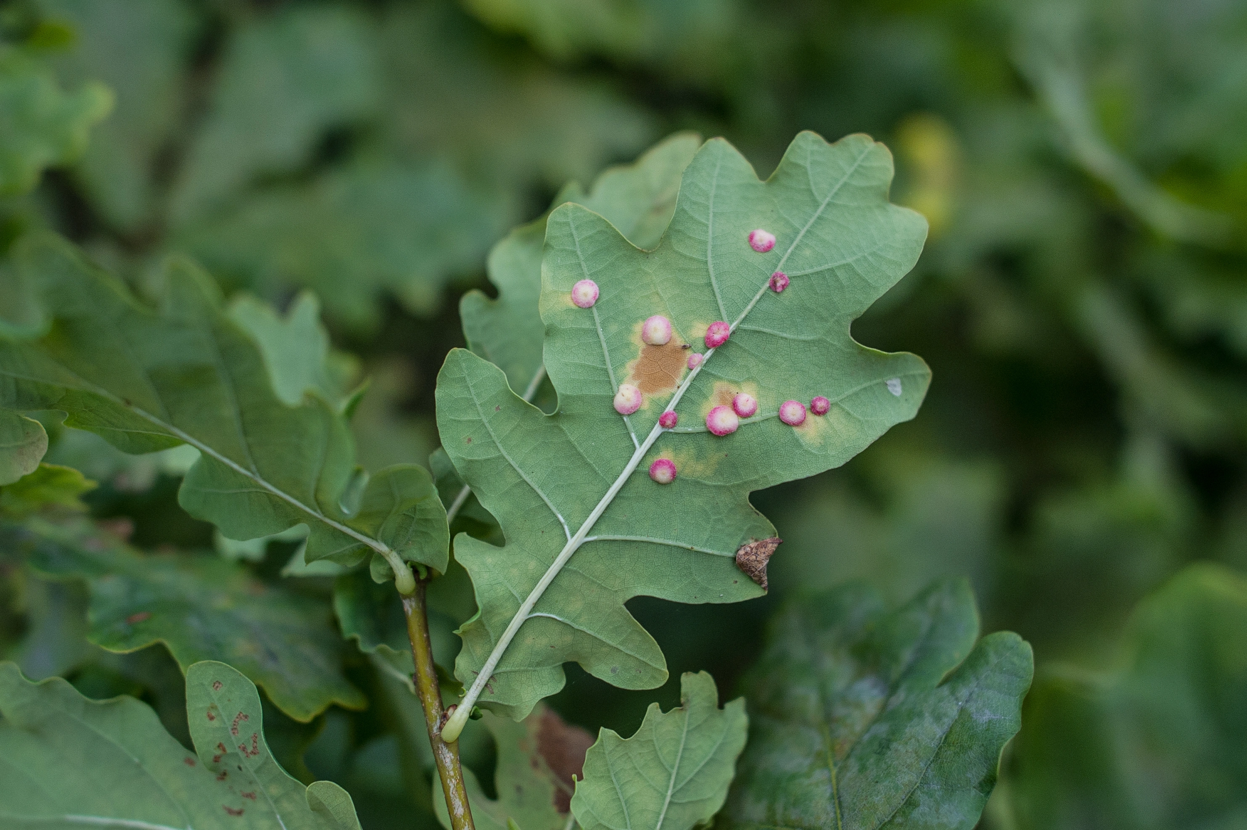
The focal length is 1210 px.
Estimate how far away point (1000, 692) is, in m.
0.182
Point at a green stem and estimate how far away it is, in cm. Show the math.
Position in the image: (433, 708)
Opposite edges: (416, 581), (460, 828)
Apparent size = √((460 − 416)² + (828 − 581)²) = 251 px
Physical size ≈ 3.8 cm
Depth = focal length × physical size / apparent size = 1210 × 3.8 / 251 = 18.3 cm
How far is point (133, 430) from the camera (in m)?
0.169
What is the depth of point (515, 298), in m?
0.206
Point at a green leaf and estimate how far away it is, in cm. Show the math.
Position in the image: (612, 453)
Opposite edges: (448, 727), (872, 144)
Apparent size = √((872 − 448)² + (727 − 144)²) = 721 px
Physical size ≈ 11.0 cm
Depth = focal length × physical size / apparent size = 1210 × 11.0 / 721 = 18.5 cm
